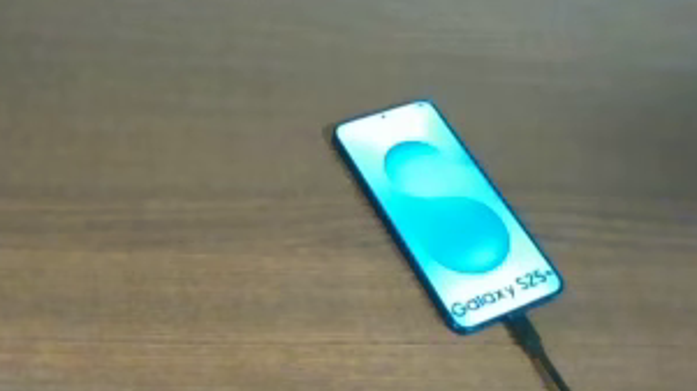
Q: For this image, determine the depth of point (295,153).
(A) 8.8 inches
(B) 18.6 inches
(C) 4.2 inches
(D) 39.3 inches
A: B
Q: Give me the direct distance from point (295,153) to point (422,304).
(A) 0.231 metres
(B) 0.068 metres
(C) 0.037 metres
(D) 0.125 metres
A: D
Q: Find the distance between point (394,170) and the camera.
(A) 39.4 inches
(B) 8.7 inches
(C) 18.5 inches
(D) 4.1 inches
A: C
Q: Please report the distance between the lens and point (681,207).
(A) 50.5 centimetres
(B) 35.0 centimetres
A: A
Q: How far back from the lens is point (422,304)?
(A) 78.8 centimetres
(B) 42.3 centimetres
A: B
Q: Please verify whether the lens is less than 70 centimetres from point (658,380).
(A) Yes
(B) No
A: A
